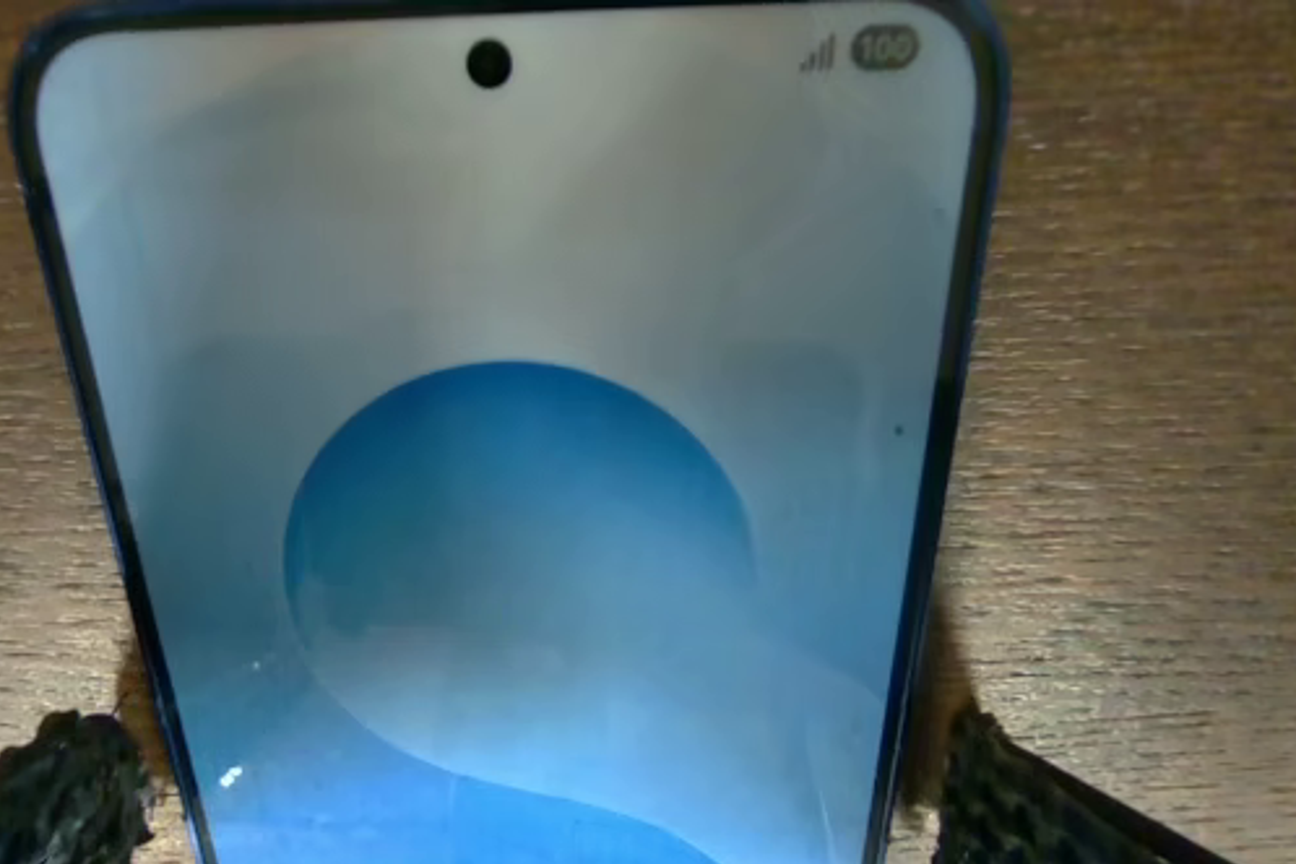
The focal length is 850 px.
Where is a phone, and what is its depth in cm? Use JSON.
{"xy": [511, 269], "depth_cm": 7.0}
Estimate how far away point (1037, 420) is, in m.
0.081
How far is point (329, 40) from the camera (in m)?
0.063
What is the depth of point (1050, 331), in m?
0.078
